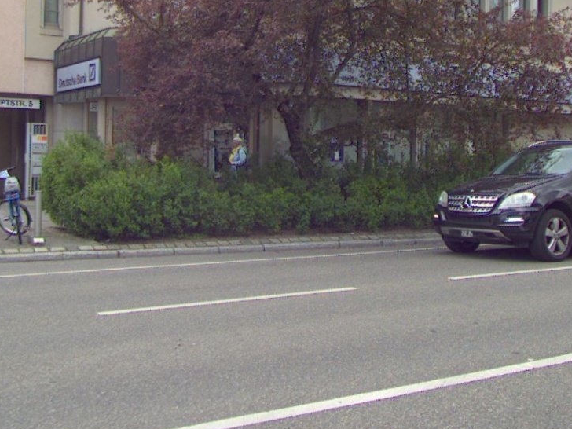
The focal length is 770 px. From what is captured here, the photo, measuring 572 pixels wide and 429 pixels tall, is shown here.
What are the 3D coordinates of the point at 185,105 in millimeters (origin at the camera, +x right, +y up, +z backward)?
(-1747, 1793, -13040)

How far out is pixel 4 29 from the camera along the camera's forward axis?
65.7 ft

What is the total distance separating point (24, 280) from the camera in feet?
27.6

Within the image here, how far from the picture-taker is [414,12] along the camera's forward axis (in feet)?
54.0

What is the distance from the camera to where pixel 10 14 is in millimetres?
20132

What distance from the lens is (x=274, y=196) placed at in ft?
45.0

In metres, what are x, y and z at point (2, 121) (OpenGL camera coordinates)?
(-9.68, 3.04, -25.42)

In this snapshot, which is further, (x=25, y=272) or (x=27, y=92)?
(x=27, y=92)

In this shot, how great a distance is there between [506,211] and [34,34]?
1398 centimetres

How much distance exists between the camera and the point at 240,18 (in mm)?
16069

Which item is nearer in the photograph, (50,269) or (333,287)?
(333,287)

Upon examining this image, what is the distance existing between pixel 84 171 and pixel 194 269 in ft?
13.4

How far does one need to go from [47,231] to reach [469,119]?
9212mm

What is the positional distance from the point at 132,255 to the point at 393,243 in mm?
4288

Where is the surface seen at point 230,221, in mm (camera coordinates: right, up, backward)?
(-1012, -124, -13754)

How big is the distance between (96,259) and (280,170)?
5.46 m

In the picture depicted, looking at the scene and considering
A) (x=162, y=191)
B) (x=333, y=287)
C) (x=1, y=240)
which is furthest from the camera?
(x=162, y=191)

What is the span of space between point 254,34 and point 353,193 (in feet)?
12.0

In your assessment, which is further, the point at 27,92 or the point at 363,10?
the point at 27,92

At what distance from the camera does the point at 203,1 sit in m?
14.6

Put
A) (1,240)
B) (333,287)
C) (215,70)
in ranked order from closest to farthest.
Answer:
(333,287) < (1,240) < (215,70)

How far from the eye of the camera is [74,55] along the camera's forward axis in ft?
62.6

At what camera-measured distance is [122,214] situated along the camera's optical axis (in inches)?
482
